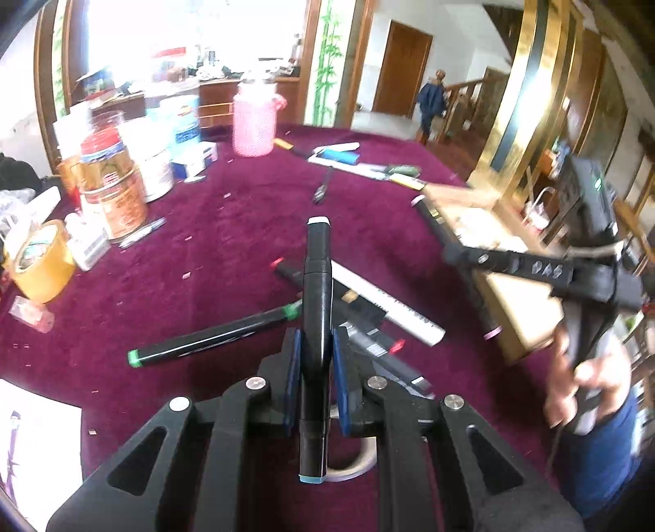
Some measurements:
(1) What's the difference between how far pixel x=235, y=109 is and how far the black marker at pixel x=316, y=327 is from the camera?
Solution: Roughly 258 millimetres
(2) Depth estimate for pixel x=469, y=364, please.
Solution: Roughly 210 millimetres
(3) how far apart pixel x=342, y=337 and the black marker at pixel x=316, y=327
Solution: Roughly 13 millimetres
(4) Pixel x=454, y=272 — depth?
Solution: Roughly 300 millimetres
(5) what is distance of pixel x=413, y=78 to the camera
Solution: Roughly 3618 millimetres
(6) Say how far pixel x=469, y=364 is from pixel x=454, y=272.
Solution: Roughly 132 millimetres
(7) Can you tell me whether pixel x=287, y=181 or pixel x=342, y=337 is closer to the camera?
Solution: Pixel x=342, y=337
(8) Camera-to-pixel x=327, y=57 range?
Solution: Roughly 952 millimetres
